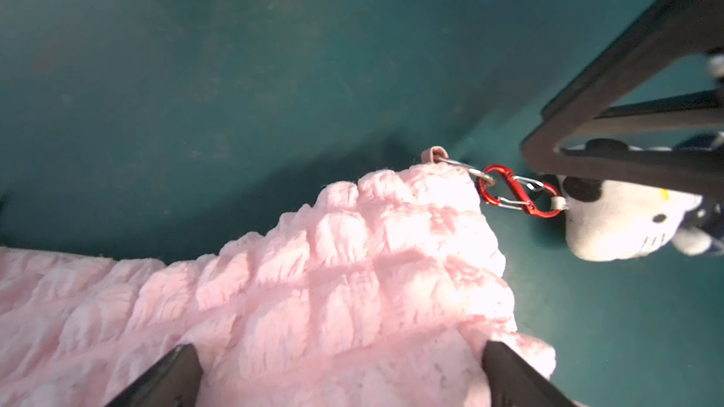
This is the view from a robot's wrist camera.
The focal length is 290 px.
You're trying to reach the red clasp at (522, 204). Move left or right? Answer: Right
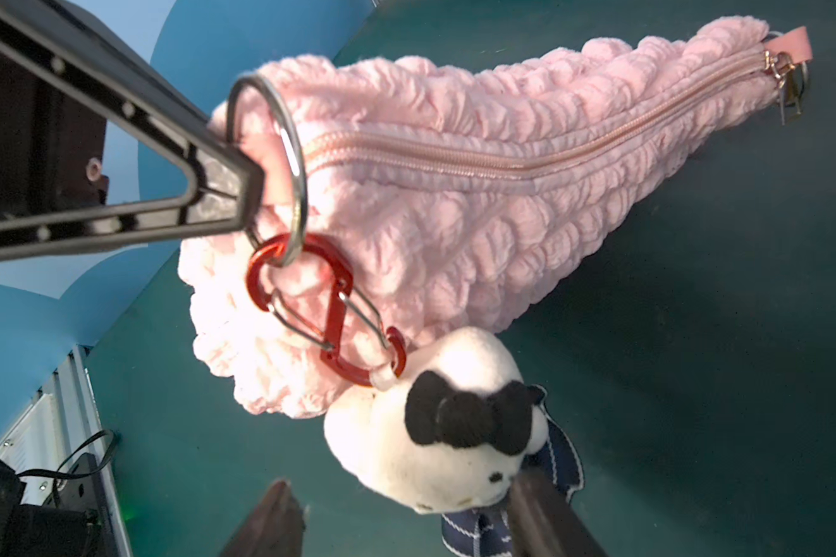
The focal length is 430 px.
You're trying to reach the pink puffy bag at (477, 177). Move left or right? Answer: Right
